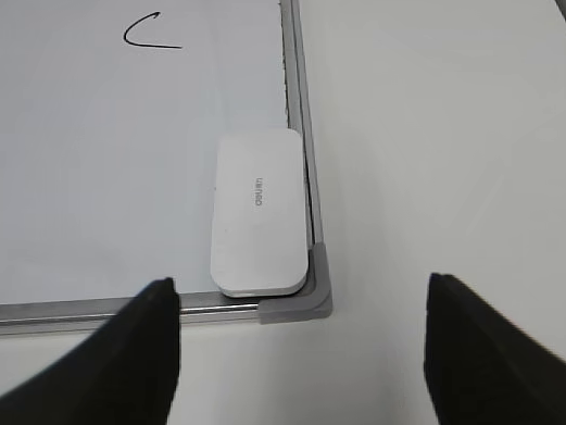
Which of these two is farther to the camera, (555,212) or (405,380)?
(555,212)

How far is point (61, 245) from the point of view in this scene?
36.6 cm

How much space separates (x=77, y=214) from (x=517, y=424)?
1.153 feet

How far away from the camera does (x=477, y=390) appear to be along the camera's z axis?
0.092 metres

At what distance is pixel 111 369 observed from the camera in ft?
0.273

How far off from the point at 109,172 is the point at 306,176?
0.146 metres

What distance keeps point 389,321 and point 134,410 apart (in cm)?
25.9

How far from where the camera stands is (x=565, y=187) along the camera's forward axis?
381 millimetres

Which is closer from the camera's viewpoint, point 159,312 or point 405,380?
point 159,312

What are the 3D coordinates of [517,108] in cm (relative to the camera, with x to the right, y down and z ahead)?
(19.0, -8.5, 42.5)

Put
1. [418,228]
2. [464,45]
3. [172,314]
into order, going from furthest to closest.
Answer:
[464,45] → [418,228] → [172,314]

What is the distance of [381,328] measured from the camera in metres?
0.329

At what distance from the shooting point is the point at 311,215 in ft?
1.214

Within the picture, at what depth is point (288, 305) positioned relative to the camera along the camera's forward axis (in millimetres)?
325

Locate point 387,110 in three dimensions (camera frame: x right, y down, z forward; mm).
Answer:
(85, -83, 430)

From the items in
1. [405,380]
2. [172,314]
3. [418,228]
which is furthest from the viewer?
[418,228]

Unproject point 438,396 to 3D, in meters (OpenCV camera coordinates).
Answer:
(0.032, 0.038, 0.112)

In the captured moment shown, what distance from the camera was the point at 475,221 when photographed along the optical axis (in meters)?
0.369

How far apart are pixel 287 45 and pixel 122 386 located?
42.2cm

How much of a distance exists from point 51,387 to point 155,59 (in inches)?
16.71

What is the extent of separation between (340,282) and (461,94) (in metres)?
0.202

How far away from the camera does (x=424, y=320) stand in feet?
1.086

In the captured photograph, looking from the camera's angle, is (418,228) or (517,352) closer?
(517,352)
